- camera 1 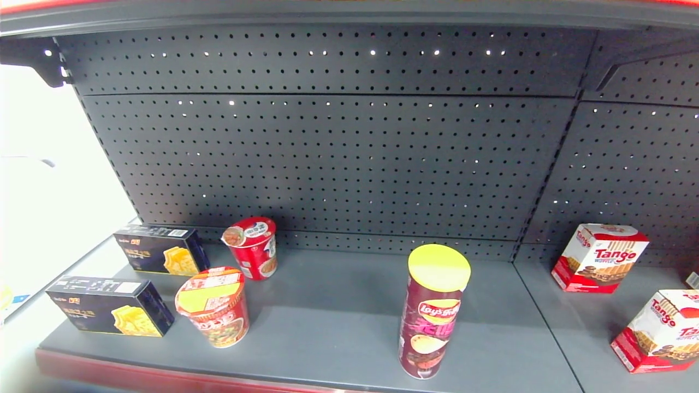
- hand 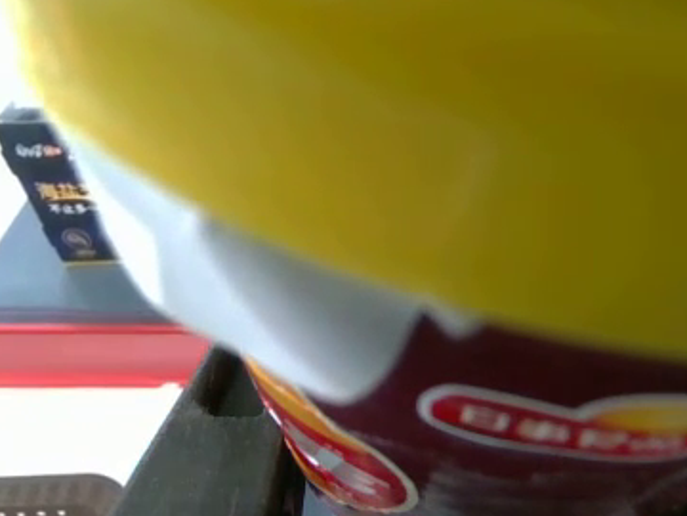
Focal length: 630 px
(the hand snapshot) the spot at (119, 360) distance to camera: 387 mm
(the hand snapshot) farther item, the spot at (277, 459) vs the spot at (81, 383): The spot at (81, 383)
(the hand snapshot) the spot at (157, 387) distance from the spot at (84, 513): 77 mm
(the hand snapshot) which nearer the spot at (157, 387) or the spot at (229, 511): The spot at (229, 511)
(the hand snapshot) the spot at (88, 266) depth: 411 mm
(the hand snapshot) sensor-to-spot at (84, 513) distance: 352 mm
